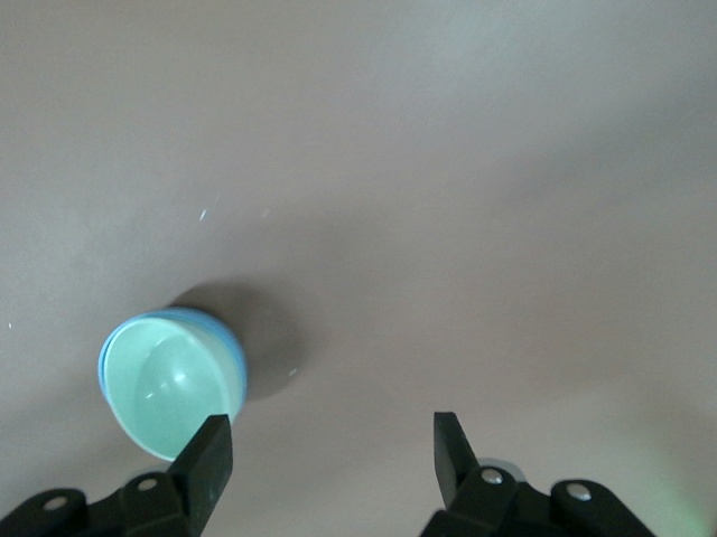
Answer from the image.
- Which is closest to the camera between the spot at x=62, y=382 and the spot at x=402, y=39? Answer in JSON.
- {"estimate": "spot at x=402, y=39"}
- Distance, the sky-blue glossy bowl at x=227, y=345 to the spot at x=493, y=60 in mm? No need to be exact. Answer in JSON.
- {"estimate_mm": 333}
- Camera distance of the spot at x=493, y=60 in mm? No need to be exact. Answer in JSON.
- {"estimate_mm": 356}
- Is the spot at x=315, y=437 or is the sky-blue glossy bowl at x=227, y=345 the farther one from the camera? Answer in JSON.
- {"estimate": "spot at x=315, y=437"}
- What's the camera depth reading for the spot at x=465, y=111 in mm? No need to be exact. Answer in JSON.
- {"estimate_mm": 369}
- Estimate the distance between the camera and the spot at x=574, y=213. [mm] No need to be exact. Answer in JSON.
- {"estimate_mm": 393}
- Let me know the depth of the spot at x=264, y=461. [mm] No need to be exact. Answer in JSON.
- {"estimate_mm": 472}
